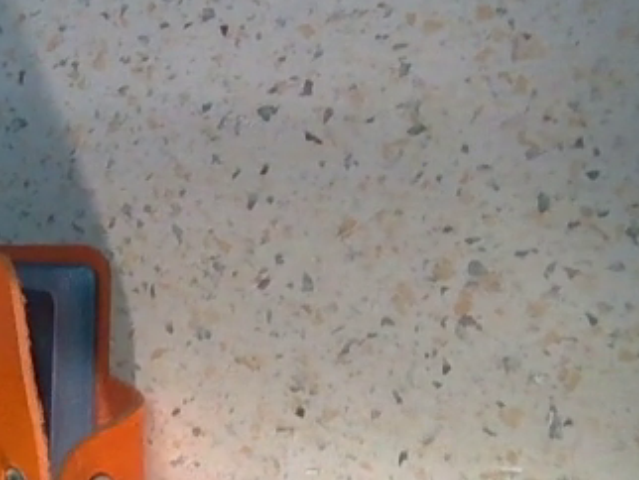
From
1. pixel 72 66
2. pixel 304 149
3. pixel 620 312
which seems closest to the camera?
pixel 620 312

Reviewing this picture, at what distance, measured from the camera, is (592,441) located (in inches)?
5.27

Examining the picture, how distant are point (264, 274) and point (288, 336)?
0.044 ft

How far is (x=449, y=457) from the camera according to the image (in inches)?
5.64

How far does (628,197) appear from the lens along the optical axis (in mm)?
133

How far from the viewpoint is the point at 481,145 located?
0.470ft

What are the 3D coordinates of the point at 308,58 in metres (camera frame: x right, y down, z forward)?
(-0.003, -0.036, 0.158)

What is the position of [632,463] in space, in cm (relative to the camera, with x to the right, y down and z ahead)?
(5.0, 3.6, 13.1)

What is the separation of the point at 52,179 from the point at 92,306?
0.114 feet

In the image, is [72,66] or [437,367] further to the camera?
[72,66]

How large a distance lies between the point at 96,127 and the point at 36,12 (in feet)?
0.119

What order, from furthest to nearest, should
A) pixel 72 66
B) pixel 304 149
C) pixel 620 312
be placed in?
pixel 72 66 → pixel 304 149 → pixel 620 312

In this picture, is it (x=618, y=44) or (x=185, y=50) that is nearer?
(x=618, y=44)

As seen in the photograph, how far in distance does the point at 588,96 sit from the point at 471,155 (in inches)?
0.83

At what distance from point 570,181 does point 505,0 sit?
0.111ft

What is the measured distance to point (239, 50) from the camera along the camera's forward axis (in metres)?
0.164

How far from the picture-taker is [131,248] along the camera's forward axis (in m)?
0.174

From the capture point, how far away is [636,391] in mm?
132

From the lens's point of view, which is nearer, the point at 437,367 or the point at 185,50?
the point at 437,367

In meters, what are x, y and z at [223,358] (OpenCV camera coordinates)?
(-0.021, 0.025, 0.163)

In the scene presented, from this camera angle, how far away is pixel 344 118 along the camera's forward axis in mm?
154

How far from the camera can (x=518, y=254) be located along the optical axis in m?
0.140

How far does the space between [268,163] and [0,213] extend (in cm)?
7.8
